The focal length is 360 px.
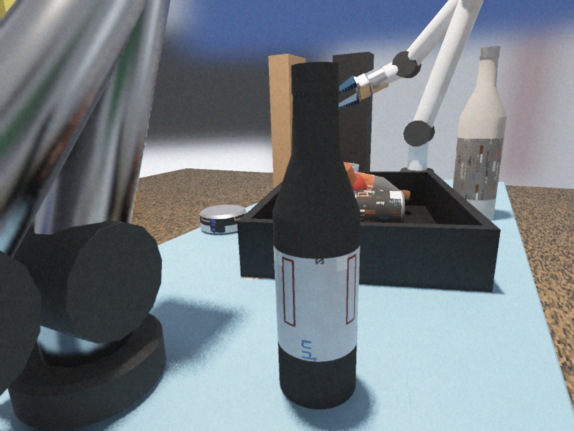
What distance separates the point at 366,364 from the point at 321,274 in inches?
4.78

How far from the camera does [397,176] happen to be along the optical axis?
775 mm

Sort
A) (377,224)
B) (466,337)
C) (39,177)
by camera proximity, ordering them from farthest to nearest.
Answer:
(377,224) → (466,337) → (39,177)

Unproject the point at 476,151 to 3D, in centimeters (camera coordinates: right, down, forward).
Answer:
(33.6, -11.4, 64.4)

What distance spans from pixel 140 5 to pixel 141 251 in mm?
180

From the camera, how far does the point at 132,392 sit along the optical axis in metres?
0.262

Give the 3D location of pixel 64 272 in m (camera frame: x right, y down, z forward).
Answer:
(-0.134, 0.034, 0.220)

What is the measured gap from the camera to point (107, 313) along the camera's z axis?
246 mm

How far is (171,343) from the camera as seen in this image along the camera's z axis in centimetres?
34.0

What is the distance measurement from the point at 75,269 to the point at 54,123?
0.086m

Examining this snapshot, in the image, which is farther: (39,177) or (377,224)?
(377,224)

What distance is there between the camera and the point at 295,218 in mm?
225

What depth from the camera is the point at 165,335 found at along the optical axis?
0.352m

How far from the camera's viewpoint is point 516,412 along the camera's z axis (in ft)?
0.824

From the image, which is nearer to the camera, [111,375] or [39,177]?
[39,177]

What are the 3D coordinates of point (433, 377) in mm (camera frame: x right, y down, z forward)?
(115, 127, 286)

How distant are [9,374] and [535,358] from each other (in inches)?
14.44

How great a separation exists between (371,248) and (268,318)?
0.479 ft

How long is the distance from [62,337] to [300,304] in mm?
165

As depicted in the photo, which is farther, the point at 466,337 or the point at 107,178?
the point at 466,337

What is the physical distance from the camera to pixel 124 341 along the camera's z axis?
28.0cm

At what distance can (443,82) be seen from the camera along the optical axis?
3.115 ft

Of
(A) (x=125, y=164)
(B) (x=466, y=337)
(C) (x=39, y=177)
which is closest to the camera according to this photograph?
(C) (x=39, y=177)
